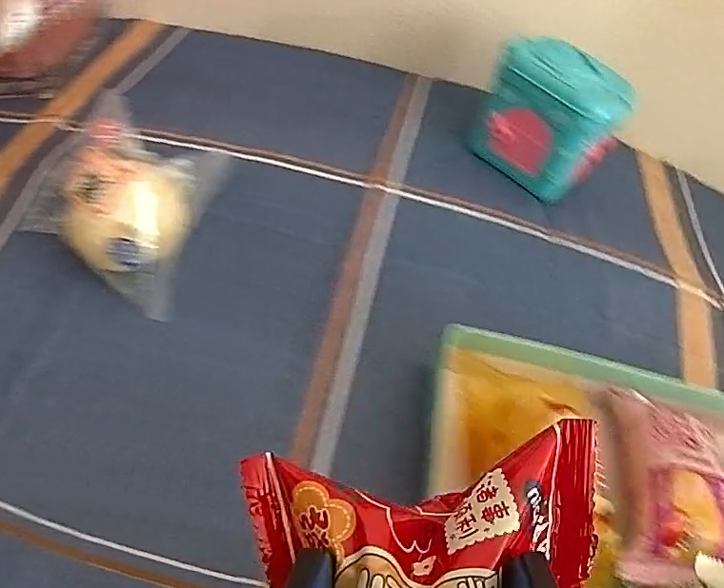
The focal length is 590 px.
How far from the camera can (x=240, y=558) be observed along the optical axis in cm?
20.1

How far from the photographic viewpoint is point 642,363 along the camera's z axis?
0.301 m

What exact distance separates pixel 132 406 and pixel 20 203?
0.153 meters

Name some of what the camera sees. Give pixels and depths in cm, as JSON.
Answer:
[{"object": "red packet", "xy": [424, 560], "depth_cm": 10.6}, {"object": "teal box", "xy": [548, 132], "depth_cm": 34.6}]

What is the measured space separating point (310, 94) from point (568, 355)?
0.849ft

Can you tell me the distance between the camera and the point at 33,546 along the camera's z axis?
0.185 metres

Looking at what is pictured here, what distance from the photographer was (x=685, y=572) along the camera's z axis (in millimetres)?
186

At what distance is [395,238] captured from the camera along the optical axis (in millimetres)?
318

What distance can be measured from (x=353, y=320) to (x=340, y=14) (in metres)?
0.282

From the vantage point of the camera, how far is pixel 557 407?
214 mm

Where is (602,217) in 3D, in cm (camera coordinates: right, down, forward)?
(16.4, -5.8, 38.2)

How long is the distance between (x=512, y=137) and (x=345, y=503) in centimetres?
30.9

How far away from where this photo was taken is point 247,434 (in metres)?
0.234

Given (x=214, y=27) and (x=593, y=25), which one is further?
(x=214, y=27)

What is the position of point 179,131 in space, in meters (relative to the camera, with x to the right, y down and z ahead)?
(-0.114, -0.105, 0.347)

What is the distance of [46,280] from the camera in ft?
0.864

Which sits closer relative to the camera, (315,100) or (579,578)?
(579,578)

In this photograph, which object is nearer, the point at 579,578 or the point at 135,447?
the point at 579,578
